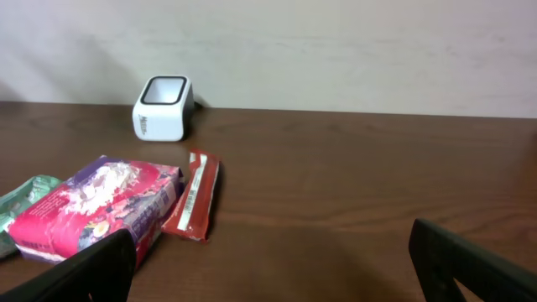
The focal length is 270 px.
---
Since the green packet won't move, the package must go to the left in the image to meet it.
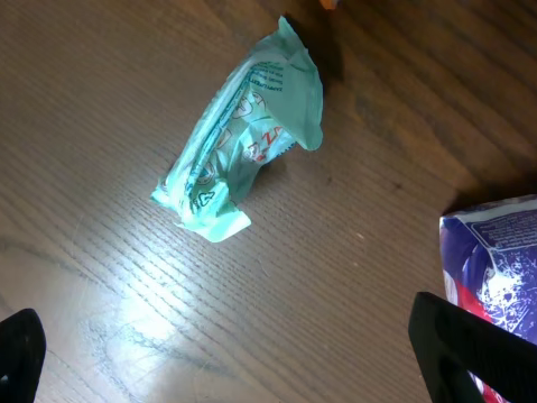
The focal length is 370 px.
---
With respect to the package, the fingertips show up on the left side of the frame.
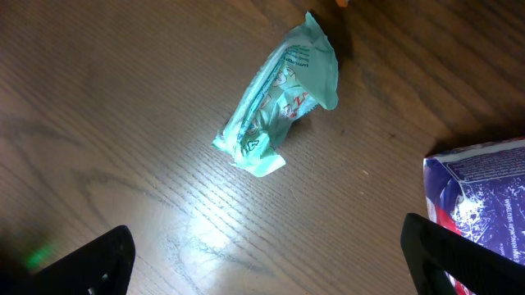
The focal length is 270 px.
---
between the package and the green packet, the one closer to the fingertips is the green packet.
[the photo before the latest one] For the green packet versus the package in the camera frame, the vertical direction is up.
